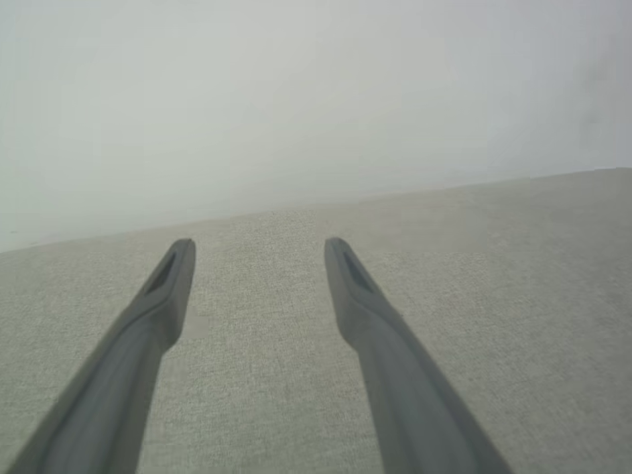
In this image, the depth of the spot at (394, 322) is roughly 76 mm.
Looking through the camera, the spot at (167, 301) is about 79 mm away.
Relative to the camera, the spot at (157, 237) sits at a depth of 373 mm.
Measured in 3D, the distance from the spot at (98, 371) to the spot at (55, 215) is 645 mm.
